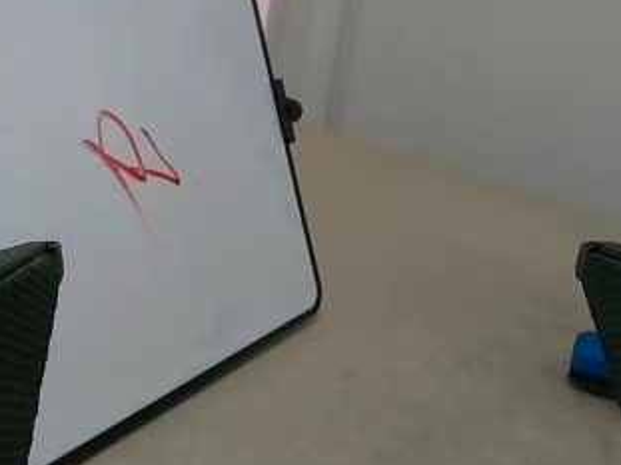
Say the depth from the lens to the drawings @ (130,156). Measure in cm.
28.0 cm.

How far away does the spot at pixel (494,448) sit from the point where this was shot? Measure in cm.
30.6 cm.

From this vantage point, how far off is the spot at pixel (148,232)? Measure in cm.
28.2 cm.

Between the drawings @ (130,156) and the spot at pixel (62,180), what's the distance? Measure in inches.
1.4 in.

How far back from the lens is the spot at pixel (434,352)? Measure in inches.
14.9 in.

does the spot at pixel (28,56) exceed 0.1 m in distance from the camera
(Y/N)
Y.

